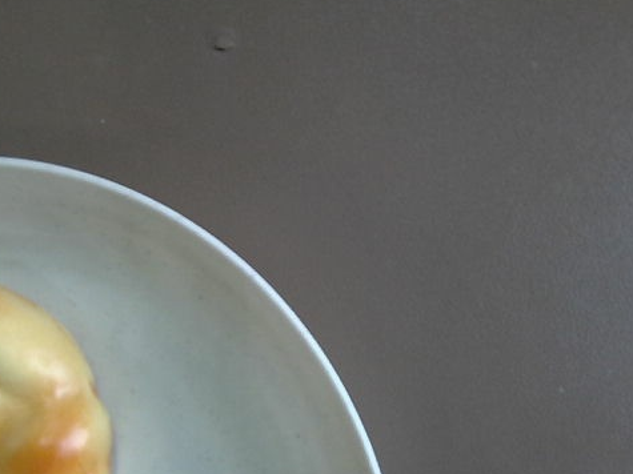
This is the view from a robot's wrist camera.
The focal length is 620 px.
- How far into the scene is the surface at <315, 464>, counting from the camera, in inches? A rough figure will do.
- 6 in
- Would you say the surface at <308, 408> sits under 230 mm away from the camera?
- yes
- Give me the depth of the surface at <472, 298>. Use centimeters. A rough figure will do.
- 16 cm
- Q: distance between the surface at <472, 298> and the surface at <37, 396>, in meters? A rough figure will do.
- 0.11 m
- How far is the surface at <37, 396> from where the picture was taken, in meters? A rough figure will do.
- 0.14 m
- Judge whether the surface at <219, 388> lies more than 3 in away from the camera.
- yes
